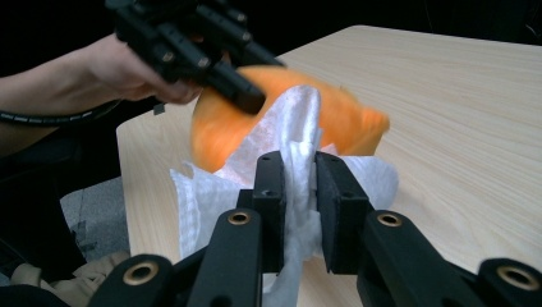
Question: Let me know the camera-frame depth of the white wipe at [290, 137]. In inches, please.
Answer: About 5 in.

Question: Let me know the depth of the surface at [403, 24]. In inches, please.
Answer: About 54 in.

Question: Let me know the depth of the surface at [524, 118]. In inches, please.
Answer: About 12 in.

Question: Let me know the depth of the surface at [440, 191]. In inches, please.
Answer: About 10 in.

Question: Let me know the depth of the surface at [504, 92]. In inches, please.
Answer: About 13 in.

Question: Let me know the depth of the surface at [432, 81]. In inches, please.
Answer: About 16 in.

